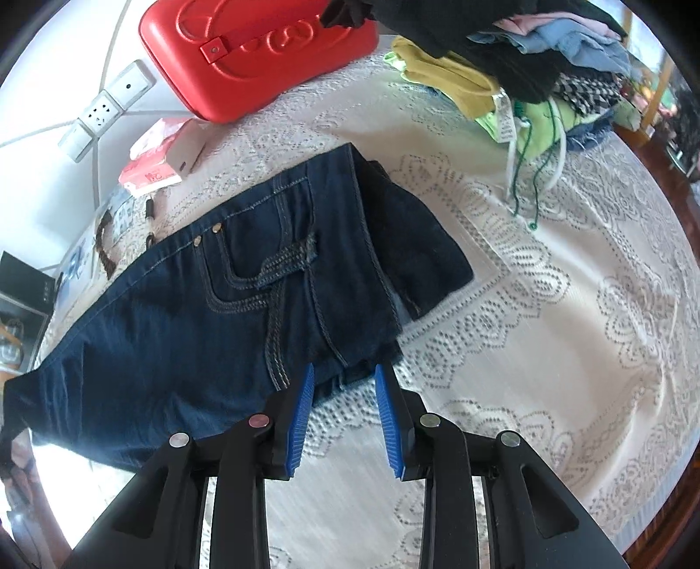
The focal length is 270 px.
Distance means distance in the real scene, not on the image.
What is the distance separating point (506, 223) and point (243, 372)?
0.691ft

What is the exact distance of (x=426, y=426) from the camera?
7.4 cm

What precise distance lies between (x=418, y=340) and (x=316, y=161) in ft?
0.498

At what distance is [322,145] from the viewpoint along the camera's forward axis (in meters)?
0.226

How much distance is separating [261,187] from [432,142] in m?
0.158

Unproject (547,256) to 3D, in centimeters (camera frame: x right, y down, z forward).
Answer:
(14.4, -3.1, 15.0)

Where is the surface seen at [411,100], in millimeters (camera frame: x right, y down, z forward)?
(74, -221, 230)

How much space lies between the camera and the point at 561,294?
14.4cm

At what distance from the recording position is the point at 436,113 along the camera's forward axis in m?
0.216

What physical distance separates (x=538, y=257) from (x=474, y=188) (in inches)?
2.85

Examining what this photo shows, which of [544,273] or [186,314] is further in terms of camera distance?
[186,314]

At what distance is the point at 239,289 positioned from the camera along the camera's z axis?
0.185 m

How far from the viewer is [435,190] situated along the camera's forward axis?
18.6cm

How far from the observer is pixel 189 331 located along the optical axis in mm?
183

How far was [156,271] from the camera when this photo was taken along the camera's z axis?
0.681 ft

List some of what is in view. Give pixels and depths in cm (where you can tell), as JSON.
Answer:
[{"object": "red case", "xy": [258, 52]}, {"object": "lace tablecloth", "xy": [547, 350]}, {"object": "tissue pack", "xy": [162, 157], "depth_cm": 22.1}]

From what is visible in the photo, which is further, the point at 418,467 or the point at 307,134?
the point at 307,134
